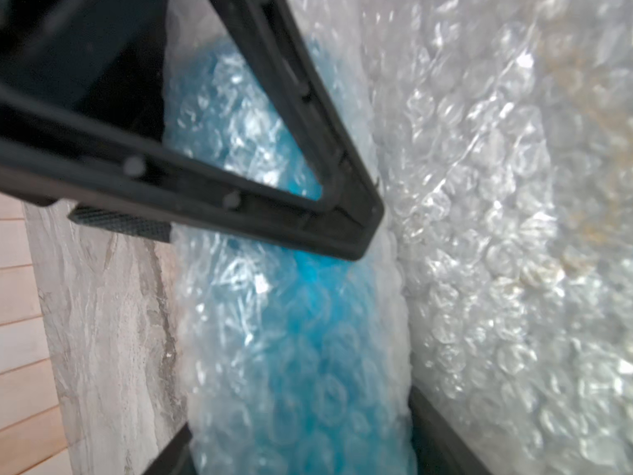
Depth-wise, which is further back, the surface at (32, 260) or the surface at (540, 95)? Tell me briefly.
The surface at (32, 260) is the more distant one.
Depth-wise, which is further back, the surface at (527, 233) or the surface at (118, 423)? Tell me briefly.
The surface at (118, 423) is the more distant one.
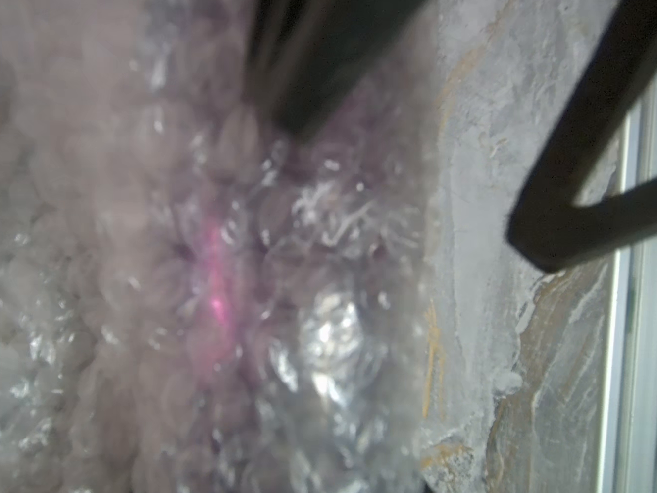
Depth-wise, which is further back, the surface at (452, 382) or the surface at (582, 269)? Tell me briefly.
The surface at (582, 269) is the more distant one.
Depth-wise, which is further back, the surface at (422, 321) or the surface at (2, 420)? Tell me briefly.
The surface at (422, 321) is the more distant one.
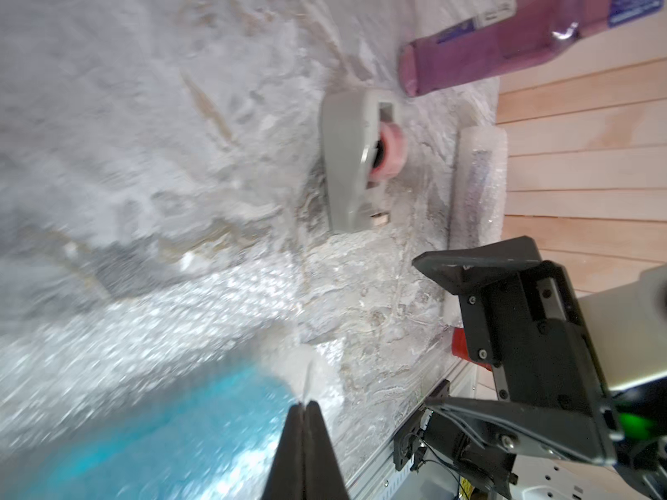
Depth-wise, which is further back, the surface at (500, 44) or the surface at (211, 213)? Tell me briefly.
The surface at (500, 44) is the more distant one.
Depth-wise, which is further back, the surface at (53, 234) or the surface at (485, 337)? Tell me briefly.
The surface at (485, 337) is the more distant one.
